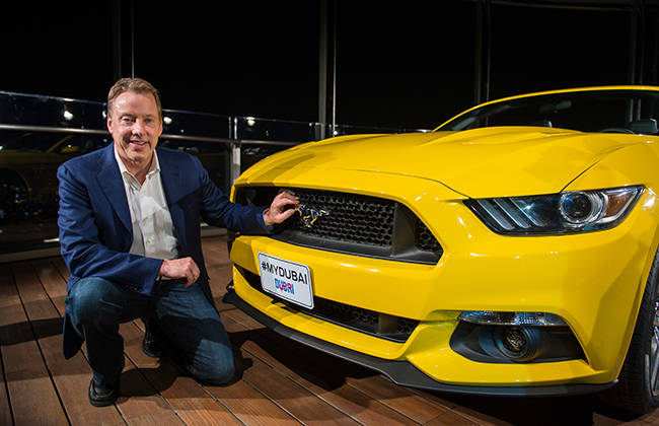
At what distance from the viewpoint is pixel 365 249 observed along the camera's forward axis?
4.26 feet

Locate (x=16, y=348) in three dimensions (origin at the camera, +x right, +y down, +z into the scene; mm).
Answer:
(-1321, 572, 1841)

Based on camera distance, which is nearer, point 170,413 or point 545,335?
point 545,335

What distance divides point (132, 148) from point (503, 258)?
1.20m

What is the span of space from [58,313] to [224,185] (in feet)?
8.96

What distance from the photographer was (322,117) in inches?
252

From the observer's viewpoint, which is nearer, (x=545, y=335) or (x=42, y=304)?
(x=545, y=335)

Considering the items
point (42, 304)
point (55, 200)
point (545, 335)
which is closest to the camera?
point (545, 335)

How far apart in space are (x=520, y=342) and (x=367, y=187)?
0.57 metres

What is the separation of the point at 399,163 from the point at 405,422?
0.79 m

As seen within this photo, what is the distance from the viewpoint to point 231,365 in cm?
154

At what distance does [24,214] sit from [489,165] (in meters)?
4.46

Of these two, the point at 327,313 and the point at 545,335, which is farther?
the point at 327,313

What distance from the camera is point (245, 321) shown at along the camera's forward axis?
7.22 feet

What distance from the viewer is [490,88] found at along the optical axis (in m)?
7.41

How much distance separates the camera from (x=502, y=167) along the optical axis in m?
1.17

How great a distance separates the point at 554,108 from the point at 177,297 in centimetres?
210

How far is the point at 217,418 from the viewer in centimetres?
135

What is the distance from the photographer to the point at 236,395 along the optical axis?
149 centimetres

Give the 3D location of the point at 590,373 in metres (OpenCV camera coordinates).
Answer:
(0.65, 0.40, 1.08)

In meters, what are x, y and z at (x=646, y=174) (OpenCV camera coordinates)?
(0.86, -0.10, 1.19)

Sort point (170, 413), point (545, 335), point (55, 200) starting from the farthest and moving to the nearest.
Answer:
point (55, 200)
point (170, 413)
point (545, 335)

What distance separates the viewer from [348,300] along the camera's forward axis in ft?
4.03
